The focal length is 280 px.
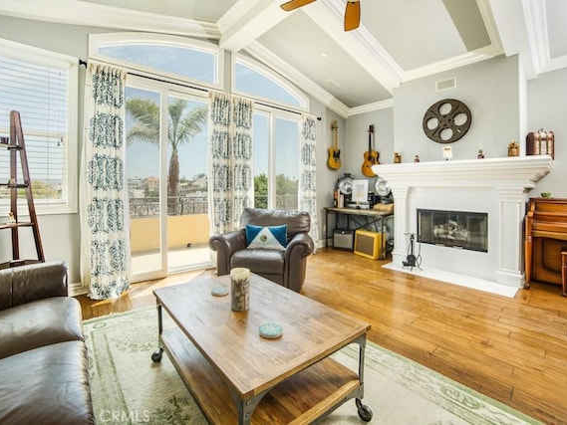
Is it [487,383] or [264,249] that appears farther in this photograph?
[264,249]

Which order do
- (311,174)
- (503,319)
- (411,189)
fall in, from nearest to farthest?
(503,319) < (411,189) < (311,174)

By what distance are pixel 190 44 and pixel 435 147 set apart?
3.67 m

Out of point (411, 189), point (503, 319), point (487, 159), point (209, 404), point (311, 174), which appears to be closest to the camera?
point (209, 404)

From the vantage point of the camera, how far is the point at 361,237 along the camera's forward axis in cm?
497

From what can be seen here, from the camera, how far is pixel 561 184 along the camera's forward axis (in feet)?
12.0

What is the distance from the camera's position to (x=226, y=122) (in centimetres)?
399

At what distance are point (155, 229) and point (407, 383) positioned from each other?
3205 mm

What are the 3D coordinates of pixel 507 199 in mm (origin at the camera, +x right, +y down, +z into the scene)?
(2653, -154, 3407)

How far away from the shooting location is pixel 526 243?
329 centimetres

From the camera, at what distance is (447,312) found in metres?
2.77

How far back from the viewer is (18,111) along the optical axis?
8.44 feet

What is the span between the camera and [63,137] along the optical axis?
116 inches

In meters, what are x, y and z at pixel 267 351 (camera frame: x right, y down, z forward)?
(-0.07, 0.64, 1.29)

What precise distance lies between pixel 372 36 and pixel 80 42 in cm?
339

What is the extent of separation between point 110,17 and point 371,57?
3.19 meters

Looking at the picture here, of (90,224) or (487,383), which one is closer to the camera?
(487,383)

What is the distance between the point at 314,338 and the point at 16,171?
3077mm

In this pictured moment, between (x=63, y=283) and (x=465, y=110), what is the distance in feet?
15.2

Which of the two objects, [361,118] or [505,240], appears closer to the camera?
[505,240]

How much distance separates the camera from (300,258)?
9.95 ft

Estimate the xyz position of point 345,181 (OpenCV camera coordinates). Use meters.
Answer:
(1.22, -0.62, 5.64)

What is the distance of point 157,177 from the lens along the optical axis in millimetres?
3614
